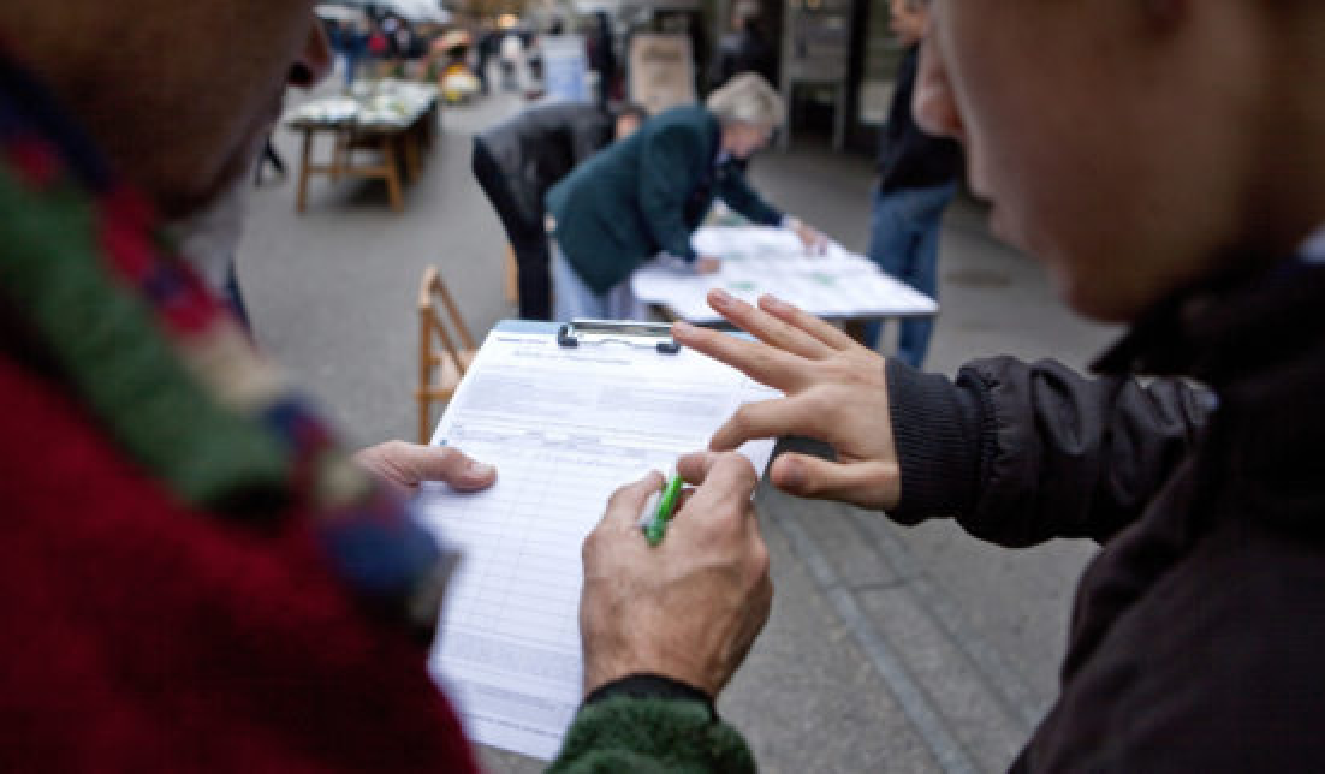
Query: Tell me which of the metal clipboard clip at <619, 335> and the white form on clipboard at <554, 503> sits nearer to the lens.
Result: white form on clipboard
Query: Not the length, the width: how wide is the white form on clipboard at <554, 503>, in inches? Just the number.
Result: 8.2
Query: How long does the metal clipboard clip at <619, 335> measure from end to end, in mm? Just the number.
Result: 90
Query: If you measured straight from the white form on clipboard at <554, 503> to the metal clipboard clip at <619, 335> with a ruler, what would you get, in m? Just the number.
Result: 0.161
